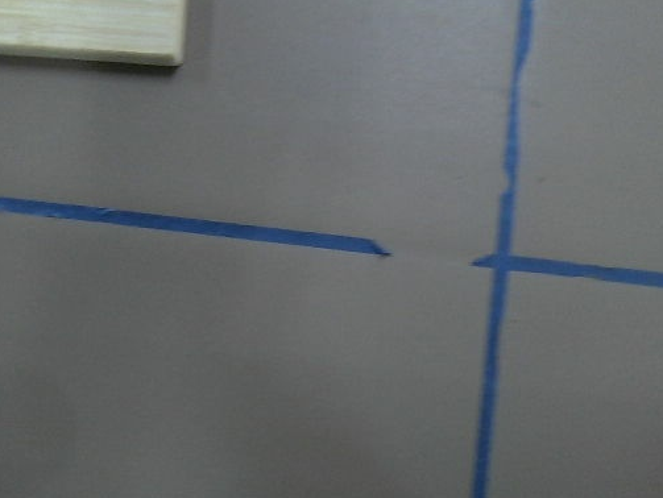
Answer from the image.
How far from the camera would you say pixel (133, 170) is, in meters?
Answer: Approx. 0.400 meters
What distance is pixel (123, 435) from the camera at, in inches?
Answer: Approx. 15.4 inches
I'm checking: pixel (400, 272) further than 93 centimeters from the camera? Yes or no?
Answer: No
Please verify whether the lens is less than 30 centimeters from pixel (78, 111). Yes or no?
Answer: No
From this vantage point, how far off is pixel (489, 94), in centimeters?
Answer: Approx. 40.9 centimeters
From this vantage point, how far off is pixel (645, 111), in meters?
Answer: Approx. 0.411 meters
